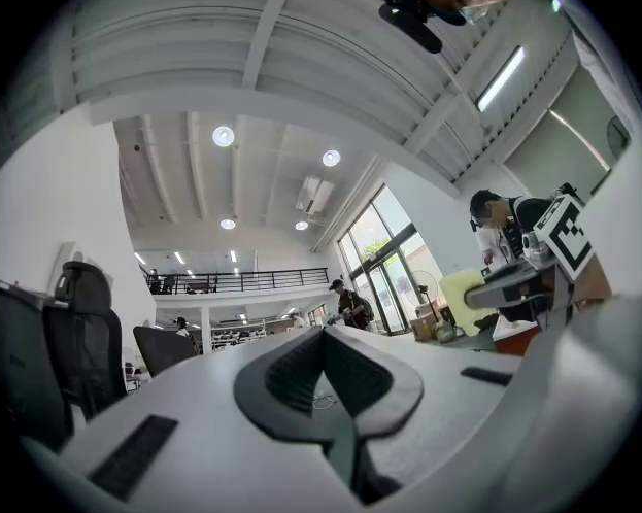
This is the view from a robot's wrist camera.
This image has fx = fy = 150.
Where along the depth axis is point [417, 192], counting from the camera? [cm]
Looks like 330.7 cm.
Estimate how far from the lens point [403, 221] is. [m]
Depth: 4.081 m.
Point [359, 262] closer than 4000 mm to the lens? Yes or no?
No
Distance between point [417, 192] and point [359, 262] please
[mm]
approx 3207 mm
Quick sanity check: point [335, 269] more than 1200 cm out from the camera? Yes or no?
No
